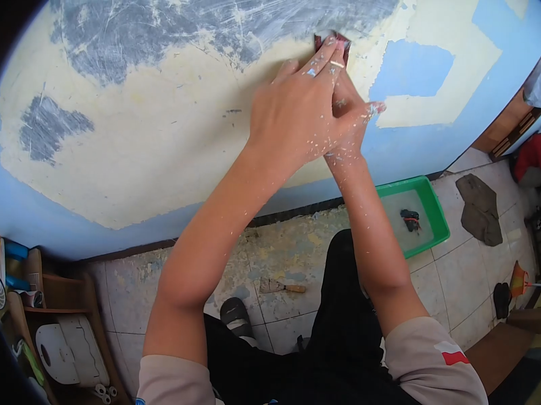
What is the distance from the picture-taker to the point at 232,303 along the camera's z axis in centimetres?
71.5

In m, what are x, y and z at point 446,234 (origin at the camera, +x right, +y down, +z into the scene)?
(0.758, 0.140, 0.659)

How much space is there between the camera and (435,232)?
0.731 m

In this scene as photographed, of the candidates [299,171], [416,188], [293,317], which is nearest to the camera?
[299,171]

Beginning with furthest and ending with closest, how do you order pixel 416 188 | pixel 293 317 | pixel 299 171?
pixel 416 188
pixel 293 317
pixel 299 171

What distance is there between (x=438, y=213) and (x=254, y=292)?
0.874 meters

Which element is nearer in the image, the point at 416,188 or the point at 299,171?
the point at 299,171

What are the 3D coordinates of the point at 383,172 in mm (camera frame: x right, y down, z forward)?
(386, -105, 634)

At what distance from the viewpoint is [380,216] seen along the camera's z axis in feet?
0.924

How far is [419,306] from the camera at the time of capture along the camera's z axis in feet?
0.756

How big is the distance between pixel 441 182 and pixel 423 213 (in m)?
0.337

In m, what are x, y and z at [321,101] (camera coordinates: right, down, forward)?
(0.049, -0.102, 0.185)

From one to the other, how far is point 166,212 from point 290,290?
1.707 feet

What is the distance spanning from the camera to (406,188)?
2.802ft

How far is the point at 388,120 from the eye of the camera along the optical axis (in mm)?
381

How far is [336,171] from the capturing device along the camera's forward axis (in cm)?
27.7

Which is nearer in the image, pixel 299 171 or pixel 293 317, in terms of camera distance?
pixel 299 171

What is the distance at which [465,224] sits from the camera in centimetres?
77.4

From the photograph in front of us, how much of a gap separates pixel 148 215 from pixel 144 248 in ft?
1.225

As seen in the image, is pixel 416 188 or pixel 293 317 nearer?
pixel 293 317

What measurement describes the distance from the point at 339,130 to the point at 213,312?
804 mm

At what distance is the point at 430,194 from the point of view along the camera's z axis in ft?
2.479

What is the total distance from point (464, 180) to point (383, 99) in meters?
1.145
